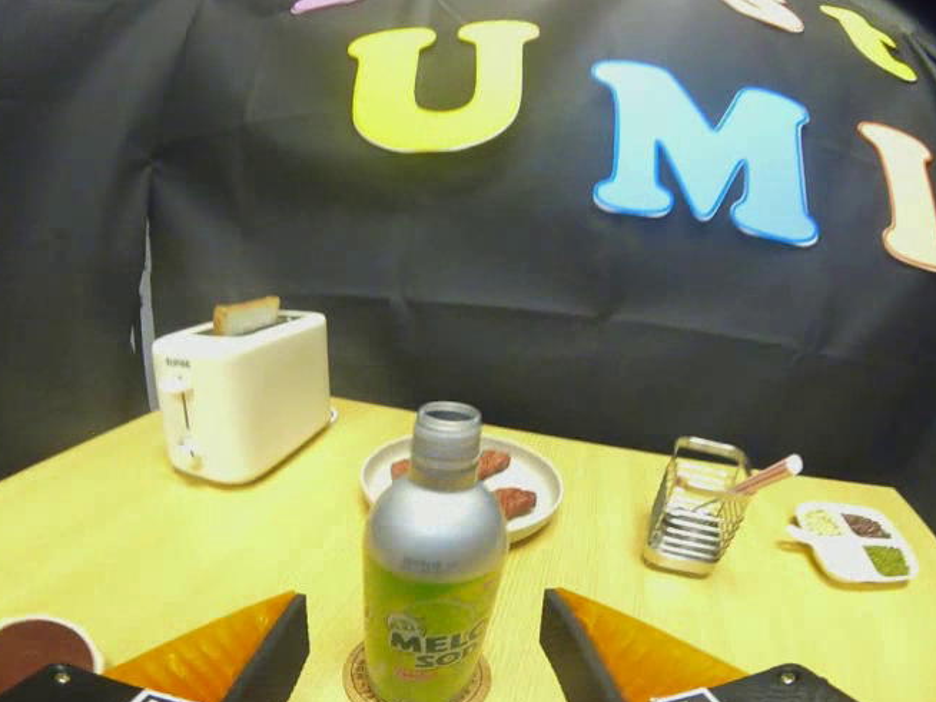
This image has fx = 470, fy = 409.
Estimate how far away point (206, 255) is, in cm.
84.5
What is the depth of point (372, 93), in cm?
60.0
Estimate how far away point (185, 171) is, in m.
0.792
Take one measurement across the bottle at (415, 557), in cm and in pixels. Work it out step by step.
True size ≈ 5.3 cm
Edges: (365, 556), (505, 559)
Size in pixels = √((505 − 365)² + (559 − 556)²) = 140 px
